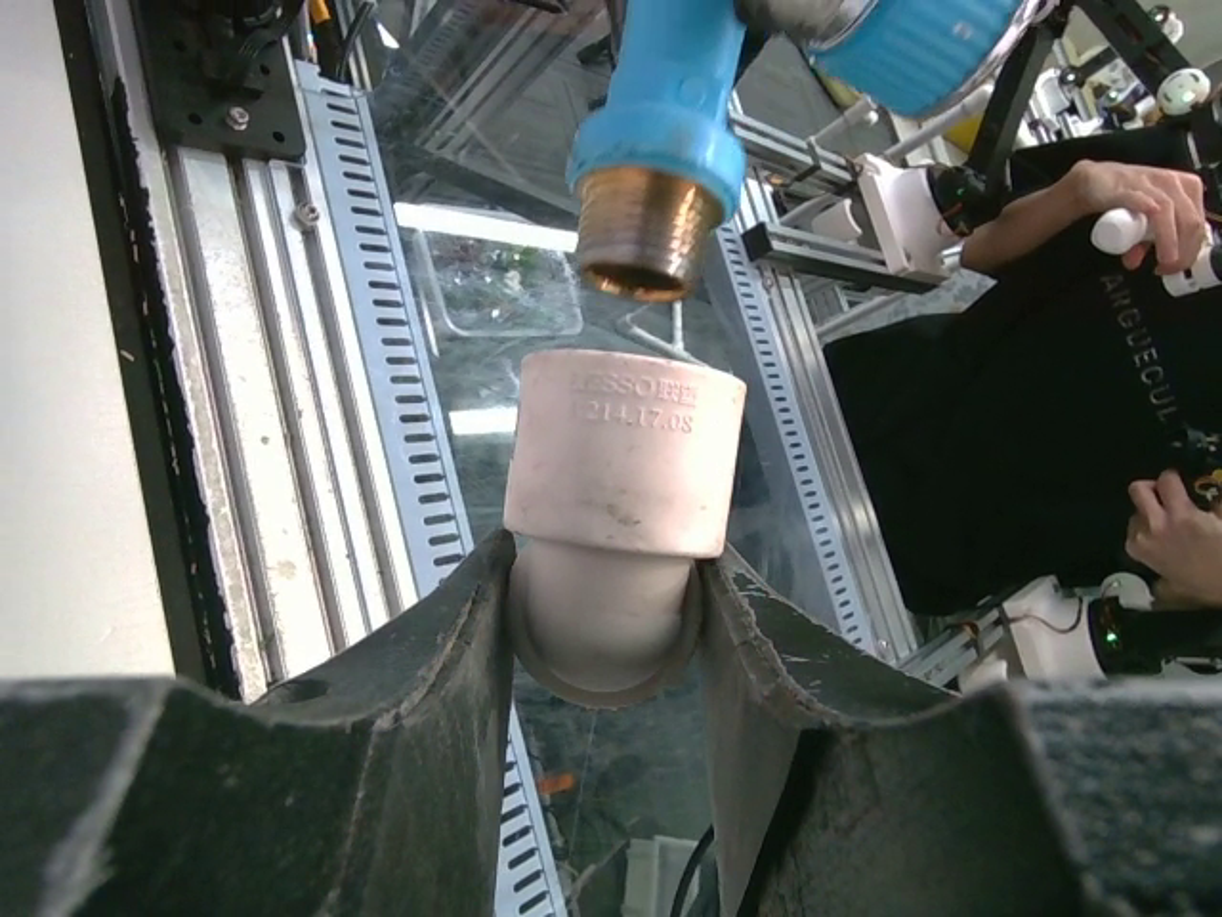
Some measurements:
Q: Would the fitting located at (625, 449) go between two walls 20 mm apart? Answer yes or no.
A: no
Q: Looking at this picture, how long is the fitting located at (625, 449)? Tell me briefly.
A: Maybe 57 mm.
